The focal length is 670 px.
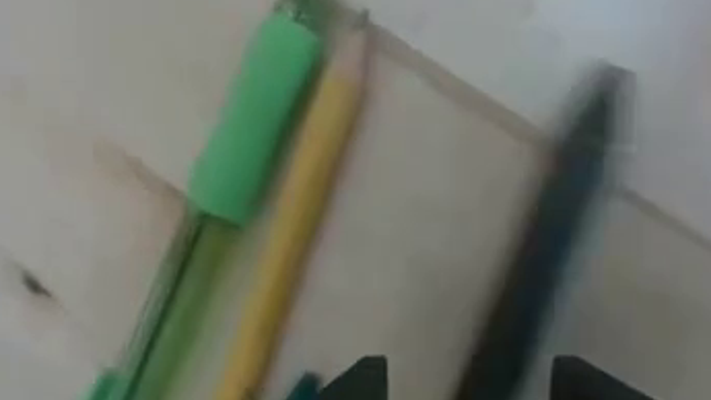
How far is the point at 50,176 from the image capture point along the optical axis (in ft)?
0.445

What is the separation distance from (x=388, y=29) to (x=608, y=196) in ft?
0.151

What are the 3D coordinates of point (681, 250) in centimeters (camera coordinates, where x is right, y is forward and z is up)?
(5.2, 10.3, -0.8)

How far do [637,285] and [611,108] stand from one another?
0.095ft

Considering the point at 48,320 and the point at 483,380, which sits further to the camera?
the point at 48,320

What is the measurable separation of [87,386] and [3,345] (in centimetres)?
2.1

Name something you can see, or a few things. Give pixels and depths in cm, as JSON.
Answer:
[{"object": "dark pen", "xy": [499, 357], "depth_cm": 11.0}]

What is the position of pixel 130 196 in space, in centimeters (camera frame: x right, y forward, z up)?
(-4.2, 13.1, 0.0)

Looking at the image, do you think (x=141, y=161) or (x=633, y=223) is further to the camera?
(x=141, y=161)

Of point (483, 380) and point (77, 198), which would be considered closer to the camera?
point (483, 380)

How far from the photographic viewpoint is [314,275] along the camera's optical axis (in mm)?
121

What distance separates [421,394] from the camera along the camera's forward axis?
0.115 m

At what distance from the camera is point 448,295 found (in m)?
0.114

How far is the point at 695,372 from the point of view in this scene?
10.2cm

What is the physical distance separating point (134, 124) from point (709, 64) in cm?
10.0

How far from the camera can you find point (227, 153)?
0.118 metres

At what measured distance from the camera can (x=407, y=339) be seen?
4.56 inches

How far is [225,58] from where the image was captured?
0.125m
